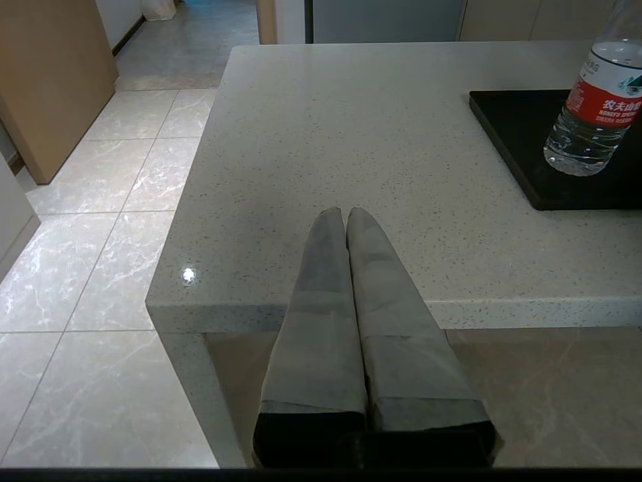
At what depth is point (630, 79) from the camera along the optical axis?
417mm

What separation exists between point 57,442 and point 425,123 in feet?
3.968

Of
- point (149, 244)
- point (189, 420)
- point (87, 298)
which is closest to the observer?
point (189, 420)

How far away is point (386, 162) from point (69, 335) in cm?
128.3

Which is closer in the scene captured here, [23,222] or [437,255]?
[437,255]

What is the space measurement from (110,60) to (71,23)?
1.554 feet

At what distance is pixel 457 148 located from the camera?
0.549m

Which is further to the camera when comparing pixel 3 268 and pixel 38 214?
pixel 38 214

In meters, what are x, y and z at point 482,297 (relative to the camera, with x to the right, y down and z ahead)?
(0.137, 0.048, 0.375)

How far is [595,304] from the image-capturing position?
379mm

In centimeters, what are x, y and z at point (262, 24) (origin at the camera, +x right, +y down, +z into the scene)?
(-33.5, -124.1, 249.5)

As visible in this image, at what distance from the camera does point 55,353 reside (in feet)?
4.328

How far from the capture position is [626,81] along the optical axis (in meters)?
0.419

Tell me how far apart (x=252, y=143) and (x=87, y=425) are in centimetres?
102.0

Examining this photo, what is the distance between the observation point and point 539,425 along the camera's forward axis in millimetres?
1171

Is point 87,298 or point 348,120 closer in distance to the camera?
point 348,120

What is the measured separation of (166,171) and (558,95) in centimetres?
182.8

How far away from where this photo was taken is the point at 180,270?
39.5 cm

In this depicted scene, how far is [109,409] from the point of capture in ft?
3.893

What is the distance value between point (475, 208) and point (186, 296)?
0.304m

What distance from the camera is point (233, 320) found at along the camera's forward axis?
37.6cm

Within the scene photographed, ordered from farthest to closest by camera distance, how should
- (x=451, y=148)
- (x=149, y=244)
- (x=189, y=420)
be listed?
(x=149, y=244) > (x=189, y=420) > (x=451, y=148)

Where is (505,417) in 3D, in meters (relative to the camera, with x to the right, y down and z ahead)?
(0.501, 0.478, 1.189)
